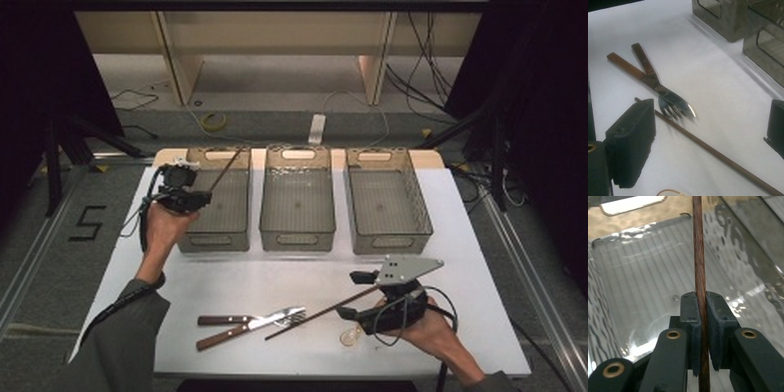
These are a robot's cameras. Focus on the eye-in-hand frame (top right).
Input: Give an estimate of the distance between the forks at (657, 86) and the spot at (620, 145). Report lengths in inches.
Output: 7.8 in.
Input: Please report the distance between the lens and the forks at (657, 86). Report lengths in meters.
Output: 0.260 m.
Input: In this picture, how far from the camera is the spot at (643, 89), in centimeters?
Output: 26.6 cm.
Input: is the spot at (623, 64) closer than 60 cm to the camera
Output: Yes.
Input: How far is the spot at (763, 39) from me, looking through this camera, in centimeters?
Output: 30.7 cm.
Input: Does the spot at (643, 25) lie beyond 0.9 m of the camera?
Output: No.
